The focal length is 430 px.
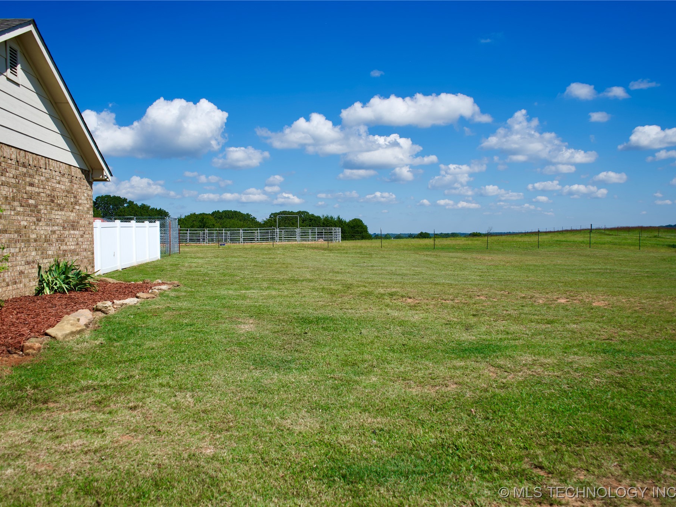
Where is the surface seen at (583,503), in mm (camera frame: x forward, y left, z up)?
(2755, -1573, -1597)

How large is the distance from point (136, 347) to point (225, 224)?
246ft

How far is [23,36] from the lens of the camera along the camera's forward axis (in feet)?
27.6

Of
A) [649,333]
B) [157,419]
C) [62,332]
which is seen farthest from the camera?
[649,333]

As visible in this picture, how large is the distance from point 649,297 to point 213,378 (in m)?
10.8

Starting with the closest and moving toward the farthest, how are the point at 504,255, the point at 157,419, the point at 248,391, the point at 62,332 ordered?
the point at 157,419, the point at 248,391, the point at 62,332, the point at 504,255

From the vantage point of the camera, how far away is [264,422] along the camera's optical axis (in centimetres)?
374

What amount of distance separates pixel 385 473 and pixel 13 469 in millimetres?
2565

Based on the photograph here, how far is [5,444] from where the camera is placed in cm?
326

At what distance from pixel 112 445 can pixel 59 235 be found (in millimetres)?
8520

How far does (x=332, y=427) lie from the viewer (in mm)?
3675

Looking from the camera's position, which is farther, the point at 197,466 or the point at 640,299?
the point at 640,299

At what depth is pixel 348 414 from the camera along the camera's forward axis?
3.92 metres

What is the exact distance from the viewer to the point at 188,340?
6.16 metres

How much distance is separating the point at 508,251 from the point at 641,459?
31776mm

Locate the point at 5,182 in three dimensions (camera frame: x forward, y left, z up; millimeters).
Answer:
(8021, 6246, 1341)

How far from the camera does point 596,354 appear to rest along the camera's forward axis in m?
5.83

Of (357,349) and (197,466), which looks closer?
(197,466)

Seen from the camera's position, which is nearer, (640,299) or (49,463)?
(49,463)

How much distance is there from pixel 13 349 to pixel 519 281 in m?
13.5

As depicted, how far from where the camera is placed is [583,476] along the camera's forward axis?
3.00 metres

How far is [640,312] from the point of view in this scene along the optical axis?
870 centimetres

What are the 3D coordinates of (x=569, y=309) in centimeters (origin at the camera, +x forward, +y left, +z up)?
(909, -488, -118)
